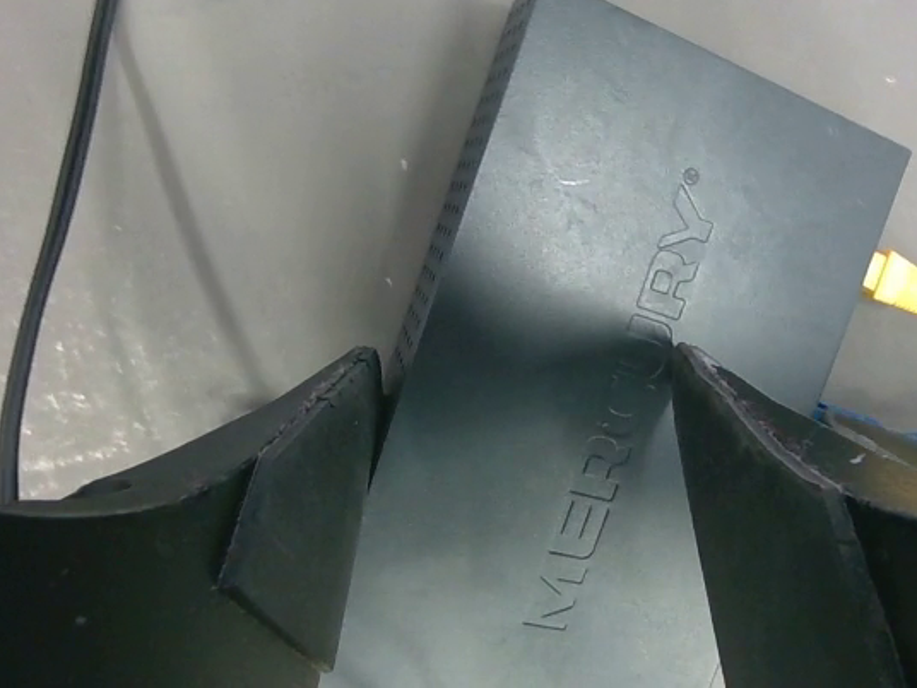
Question for the scene: gripper goes 0.081m ahead in its facing direction — is the yellow plug still beyond it? Answer yes or no.
Answer: No.
Lateral shift needed to align the end effector with the yellow plug?
Answer: Right: 0.102m.
How much approach distance remains between the fingertips and the grey box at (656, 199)?
Answer: Approximately 0.022m.
Should the hand be moved left or right to match up with the grey box?
Answer: Right.
